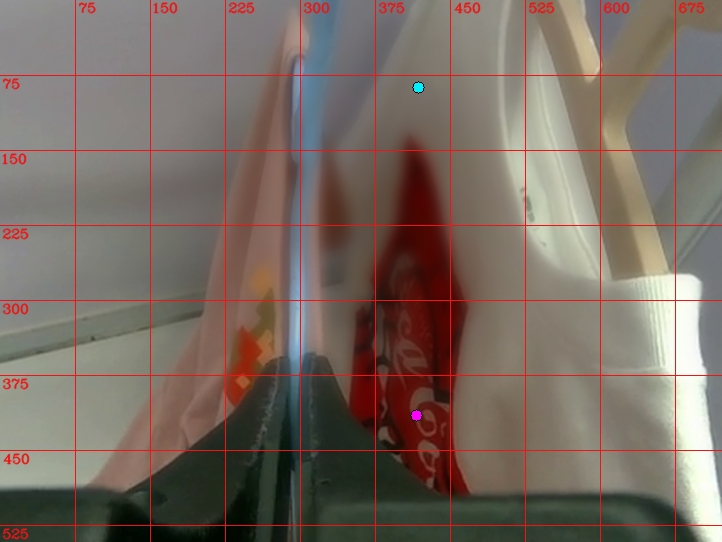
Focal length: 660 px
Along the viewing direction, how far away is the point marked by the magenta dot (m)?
0.420 metres
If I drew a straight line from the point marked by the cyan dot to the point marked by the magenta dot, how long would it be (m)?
0.202 metres
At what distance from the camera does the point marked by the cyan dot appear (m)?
0.398 metres
